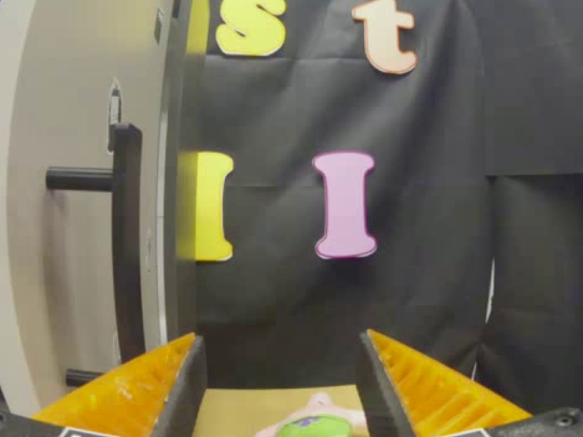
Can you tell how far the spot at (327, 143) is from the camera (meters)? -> 1.02
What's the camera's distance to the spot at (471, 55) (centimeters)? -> 102
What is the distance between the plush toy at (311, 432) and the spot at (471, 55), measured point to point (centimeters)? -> 118
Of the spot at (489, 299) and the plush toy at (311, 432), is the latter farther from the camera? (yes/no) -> no
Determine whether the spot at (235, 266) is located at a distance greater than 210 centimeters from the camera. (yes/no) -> no
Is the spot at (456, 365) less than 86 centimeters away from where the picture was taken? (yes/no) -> no
